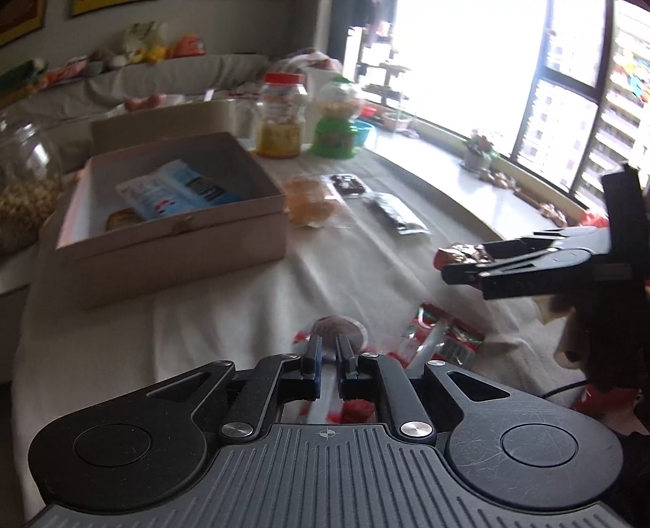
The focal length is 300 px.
Which object lies further away from the lens, the green candy dispenser @ <335, 122> or the orange snack bag @ <310, 199>? Use a full sentence. Answer: Given the green candy dispenser @ <335, 122> and the orange snack bag @ <310, 199>, the farther one from the lens is the green candy dispenser.
Which object lies further away from the lens, the open pink box @ <174, 231> or the surface at <114, 98>? Use a full sentence. Answer: Given the open pink box @ <174, 231> and the surface at <114, 98>, the farther one from the lens is the surface at <114, 98>.
Which object lies further away from the lens, the surface at <450, 423> or the small plant @ <479, 152>? Use a full sentence. Answer: Given the surface at <450, 423> and the small plant @ <479, 152>, the farther one from the lens is the small plant @ <479, 152>.
Which object lies further away from the lens, the black packet @ <398, 213> or the dark red packet @ <347, 182>? Use a full sentence. Answer: Given the black packet @ <398, 213> and the dark red packet @ <347, 182>, the farther one from the lens is the dark red packet.
Which object lies further away from the lens, the red-lidded jar @ <280, 117> or the blue-white packet @ <180, 187>? Use a full sentence. Answer: Given the red-lidded jar @ <280, 117> and the blue-white packet @ <180, 187>, the farther one from the lens is the red-lidded jar.
Which object lies further away from the lens, the surface at <100, 383> or the surface at <194, 34>? Use a full sentence. Answer: Given the surface at <100, 383> and the surface at <194, 34>, the farther one from the lens is the surface at <194, 34>.
Estimate how far from the lens the surface at <427, 70> is. (in cm) Use a full sentence. Answer: From the viewpoint of this photo, the surface at <427, 70> is 266 centimeters away.
How distant is the red-lidded jar @ <280, 117> from the blue-white packet @ <180, 187> (cm)? Use a full sentence. Answer: The Euclidean distance from the blue-white packet @ <180, 187> to the red-lidded jar @ <280, 117> measures 25 centimeters.
